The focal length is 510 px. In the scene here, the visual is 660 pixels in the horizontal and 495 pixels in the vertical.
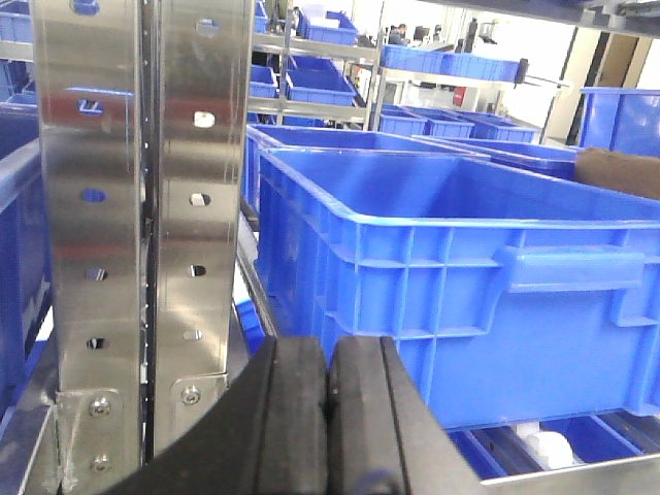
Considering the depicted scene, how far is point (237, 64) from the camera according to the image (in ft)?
0.94

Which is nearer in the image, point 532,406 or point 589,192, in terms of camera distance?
point 532,406

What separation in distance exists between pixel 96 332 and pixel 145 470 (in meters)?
0.26

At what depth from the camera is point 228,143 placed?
0.31 m

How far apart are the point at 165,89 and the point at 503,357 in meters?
0.29

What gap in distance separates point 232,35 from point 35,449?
0.30m

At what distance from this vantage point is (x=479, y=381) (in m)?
0.38

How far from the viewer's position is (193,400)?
36.6cm

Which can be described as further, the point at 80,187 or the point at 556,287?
the point at 556,287

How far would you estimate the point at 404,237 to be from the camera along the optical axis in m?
0.32

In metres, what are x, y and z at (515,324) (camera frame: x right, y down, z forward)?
(0.142, 0.071, 0.367)

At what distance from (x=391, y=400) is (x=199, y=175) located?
247 mm

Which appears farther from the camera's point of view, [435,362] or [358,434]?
[435,362]

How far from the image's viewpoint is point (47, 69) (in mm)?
268

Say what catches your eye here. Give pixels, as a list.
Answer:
- shelves [459, 79]

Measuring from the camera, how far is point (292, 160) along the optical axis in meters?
0.69

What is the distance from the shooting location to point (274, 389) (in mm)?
89

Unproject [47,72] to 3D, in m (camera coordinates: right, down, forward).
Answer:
(-0.140, -0.080, 0.268)
